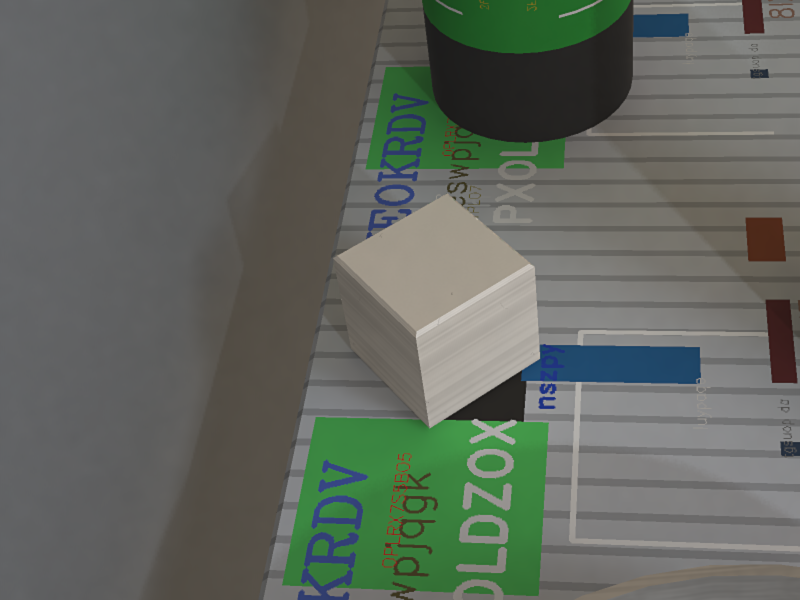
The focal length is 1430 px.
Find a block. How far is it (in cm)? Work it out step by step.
Location: (439, 308)
Edge pixels: (391, 226), (493, 387)
Size in the image = √((493 - 391)² + (387 - 226)²) = 191 px
Physical size ≈ 5.8 cm
Distance = focal length × physical size / size in the image = 1430 × 5.8 / 191 = 43.4 cm
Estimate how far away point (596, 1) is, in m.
0.483
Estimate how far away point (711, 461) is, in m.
0.412
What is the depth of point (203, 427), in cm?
49.6
